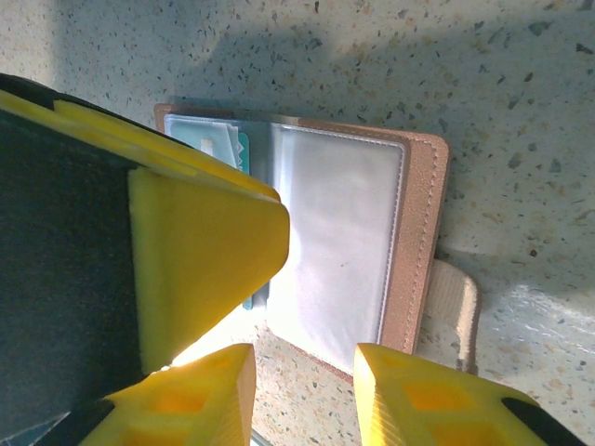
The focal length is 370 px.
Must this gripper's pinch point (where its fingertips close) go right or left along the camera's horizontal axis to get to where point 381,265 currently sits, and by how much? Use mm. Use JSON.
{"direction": "right", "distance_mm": 28}

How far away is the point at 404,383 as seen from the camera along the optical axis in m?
0.069

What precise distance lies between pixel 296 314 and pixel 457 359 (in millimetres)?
71

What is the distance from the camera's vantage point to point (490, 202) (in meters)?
0.111

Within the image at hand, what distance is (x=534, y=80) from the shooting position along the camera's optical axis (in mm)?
96

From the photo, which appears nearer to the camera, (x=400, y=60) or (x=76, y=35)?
(x=400, y=60)

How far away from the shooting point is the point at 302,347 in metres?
0.174

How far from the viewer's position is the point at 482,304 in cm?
12.0

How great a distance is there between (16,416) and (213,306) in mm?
34

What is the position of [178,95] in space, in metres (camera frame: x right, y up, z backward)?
(-0.064, 0.069, -0.191)

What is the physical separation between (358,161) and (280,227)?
55mm

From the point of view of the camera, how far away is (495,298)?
11.7 centimetres

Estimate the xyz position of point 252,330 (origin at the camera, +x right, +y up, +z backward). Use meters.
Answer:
(-0.026, -0.058, -0.205)

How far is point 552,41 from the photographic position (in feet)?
0.300

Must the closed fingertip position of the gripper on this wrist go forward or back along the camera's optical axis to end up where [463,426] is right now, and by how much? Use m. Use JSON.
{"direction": "back", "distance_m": 0.036}

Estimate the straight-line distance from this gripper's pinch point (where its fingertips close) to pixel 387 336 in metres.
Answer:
0.055

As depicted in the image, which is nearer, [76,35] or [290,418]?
[290,418]

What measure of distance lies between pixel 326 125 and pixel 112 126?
70mm

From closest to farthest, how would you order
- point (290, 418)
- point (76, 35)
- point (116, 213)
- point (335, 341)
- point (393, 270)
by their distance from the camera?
point (116, 213) < point (393, 270) < point (335, 341) < point (290, 418) < point (76, 35)

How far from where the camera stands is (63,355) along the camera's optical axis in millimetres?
56

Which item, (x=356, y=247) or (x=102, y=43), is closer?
(x=356, y=247)

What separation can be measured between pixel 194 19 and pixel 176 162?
5.17 inches

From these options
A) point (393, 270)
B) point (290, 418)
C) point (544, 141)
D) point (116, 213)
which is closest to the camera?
point (116, 213)

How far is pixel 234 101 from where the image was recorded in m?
0.167

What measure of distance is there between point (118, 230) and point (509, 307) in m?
0.115

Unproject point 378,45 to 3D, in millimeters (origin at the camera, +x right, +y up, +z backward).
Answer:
(26, 60, -119)

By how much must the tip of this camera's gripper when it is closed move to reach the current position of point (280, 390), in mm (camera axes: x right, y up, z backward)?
(-12, -57, -110)
